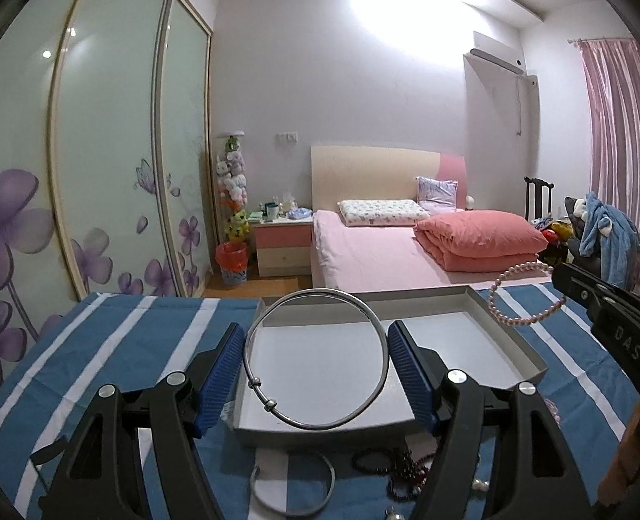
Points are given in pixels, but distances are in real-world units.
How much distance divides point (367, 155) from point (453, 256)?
1.267 m

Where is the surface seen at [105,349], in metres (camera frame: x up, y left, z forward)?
(-0.128, 0.305, 0.258)

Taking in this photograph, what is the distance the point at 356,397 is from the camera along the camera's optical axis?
0.754 feet

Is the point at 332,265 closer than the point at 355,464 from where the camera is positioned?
No

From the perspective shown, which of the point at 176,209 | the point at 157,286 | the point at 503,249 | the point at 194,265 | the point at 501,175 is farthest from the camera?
the point at 501,175

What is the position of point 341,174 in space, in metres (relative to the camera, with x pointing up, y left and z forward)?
(0.708, -0.179, 2.073)

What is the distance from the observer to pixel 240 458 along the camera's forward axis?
0.533ft

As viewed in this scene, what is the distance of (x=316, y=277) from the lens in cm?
155.9

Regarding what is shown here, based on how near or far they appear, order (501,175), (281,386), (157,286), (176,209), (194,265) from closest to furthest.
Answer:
(281,386) → (157,286) → (176,209) → (194,265) → (501,175)

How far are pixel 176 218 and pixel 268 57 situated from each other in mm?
1568

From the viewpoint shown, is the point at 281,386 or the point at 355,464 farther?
the point at 281,386

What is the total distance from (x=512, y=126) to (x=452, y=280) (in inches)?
93.66

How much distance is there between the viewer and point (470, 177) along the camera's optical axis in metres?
2.192

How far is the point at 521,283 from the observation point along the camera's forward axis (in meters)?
1.015

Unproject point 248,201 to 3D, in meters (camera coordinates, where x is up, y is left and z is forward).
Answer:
(0.503, 0.619, 2.156)

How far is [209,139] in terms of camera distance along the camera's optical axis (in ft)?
6.215

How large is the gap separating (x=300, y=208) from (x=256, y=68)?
132.7 centimetres

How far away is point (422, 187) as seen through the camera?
2055mm

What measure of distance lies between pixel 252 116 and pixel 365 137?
982mm

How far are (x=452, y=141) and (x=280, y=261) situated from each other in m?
1.949

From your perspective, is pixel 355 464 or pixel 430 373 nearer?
pixel 430 373

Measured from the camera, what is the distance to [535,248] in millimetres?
1055

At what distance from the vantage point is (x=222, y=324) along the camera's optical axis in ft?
1.117
